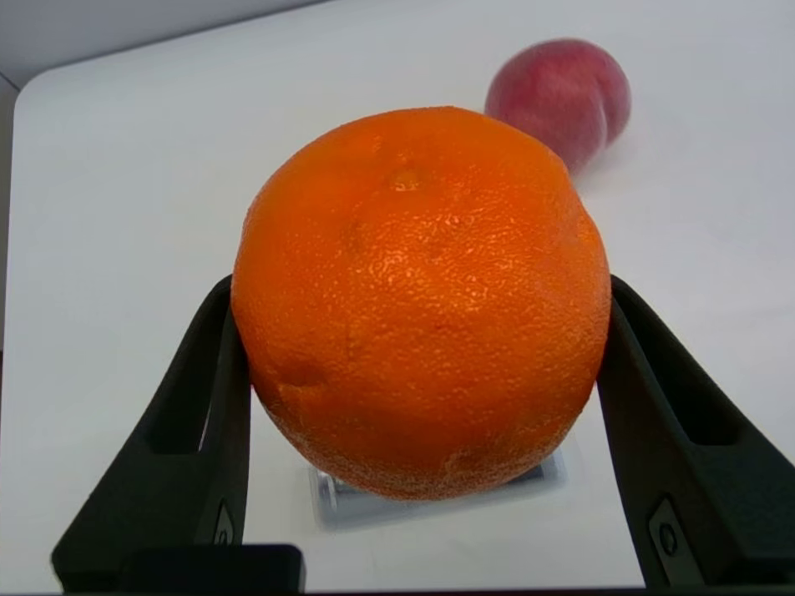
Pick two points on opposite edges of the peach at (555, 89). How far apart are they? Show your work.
Actual size ≈ 6.8 cm
Endpoints: (511, 58), (619, 134)
Apparent size = √((619 - 511)² + (134 - 58)²) = 132 px
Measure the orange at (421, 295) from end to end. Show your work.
Actual size ≈ 7.0 cm
Endpoints: (373, 116), (475, 491)
Apparent size = √((475 - 373)² + (491 - 116)²) = 389 px
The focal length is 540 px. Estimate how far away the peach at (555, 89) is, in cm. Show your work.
Depth = focal length × actual size / apparent size = 540 × 6.8 / 132 = 27.8 cm
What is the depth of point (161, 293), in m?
0.328
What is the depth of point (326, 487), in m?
0.271
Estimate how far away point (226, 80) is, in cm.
36.9
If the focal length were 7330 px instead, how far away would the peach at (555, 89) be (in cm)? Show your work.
Depth = focal length × actual size / apparent size = 7330 × 6.8 / 132 = 377.6 cm
